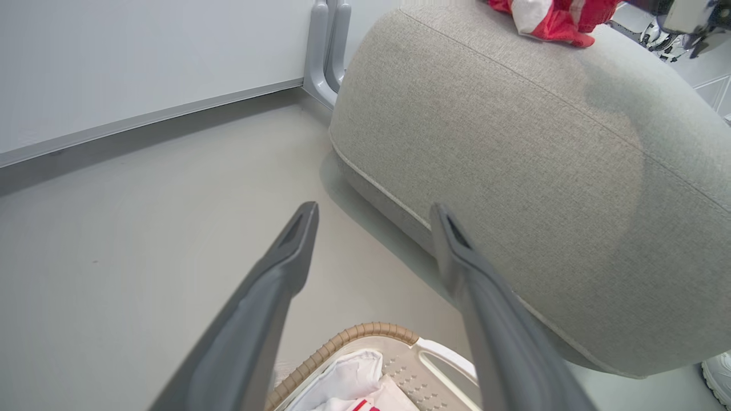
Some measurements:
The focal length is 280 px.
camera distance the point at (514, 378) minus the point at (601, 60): -25 centimetres.
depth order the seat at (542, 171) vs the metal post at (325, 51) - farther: The metal post.
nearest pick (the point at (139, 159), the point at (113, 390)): The point at (113, 390).
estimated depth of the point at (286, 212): 47 centimetres.
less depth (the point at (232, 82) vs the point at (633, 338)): The point at (633, 338).
